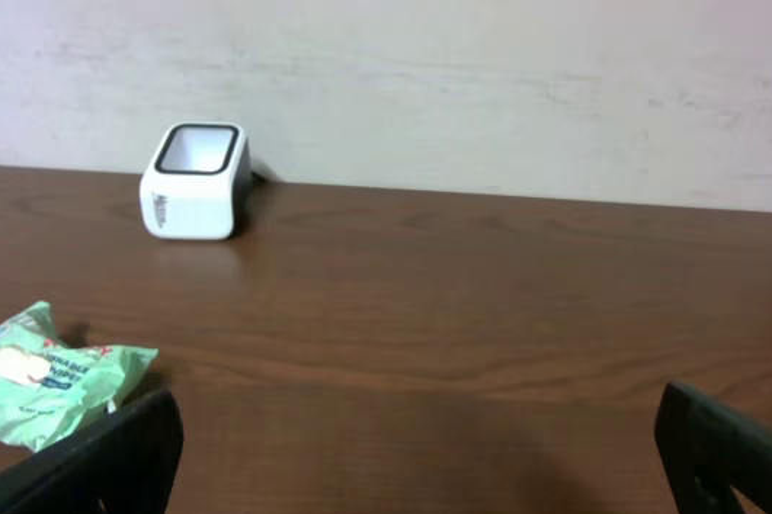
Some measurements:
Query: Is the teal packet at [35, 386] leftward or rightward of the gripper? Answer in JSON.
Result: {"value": "left"}
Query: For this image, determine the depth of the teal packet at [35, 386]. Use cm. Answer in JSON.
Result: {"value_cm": 25.6}
